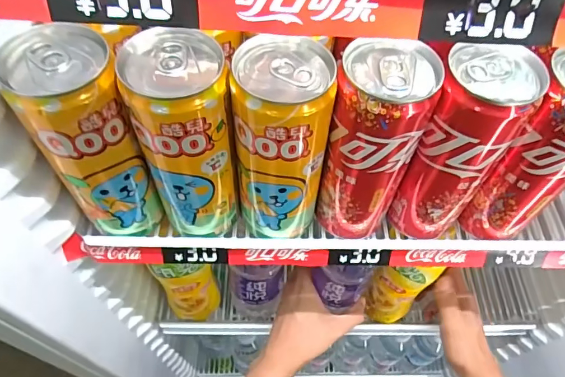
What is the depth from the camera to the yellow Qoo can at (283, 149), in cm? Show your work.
Opposite edges: (283, 35), (283, 237)
True span across the view ≈ 12.8 cm
Span in pixels = 237 - 35 = 202 px
Focal length ≈ 420 px
Depth = focal length · true span / span in pixels = 420 · 12.8 / 202 = 26.6 cm
